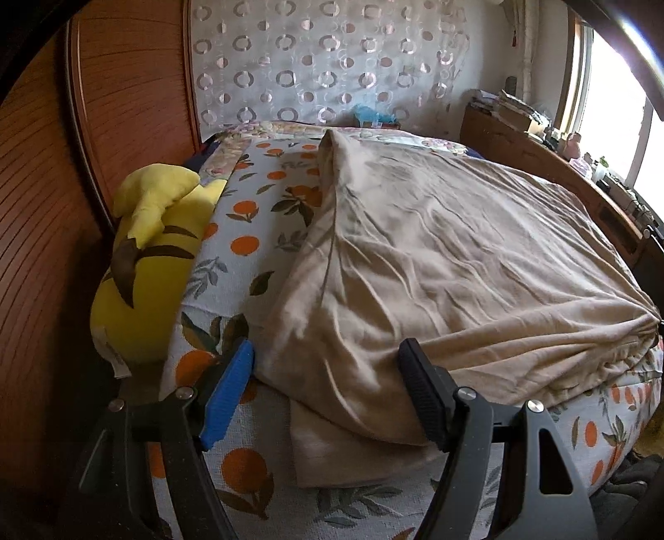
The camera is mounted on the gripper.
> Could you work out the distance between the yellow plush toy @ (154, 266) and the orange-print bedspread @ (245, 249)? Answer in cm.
17.8
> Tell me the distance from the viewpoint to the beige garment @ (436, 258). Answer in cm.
15.2
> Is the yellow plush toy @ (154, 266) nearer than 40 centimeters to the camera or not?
Yes
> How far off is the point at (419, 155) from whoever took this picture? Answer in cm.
28.8
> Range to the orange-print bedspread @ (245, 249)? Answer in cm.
16.2
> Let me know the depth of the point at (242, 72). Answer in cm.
130.9
